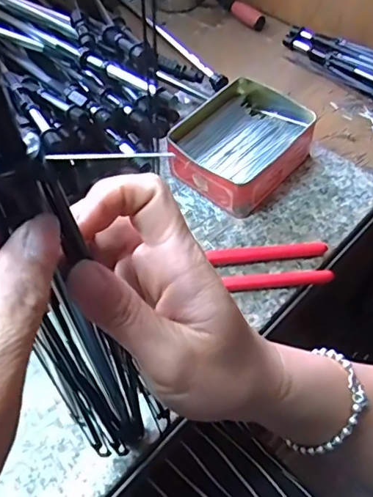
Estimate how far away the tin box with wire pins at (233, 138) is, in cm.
48.2
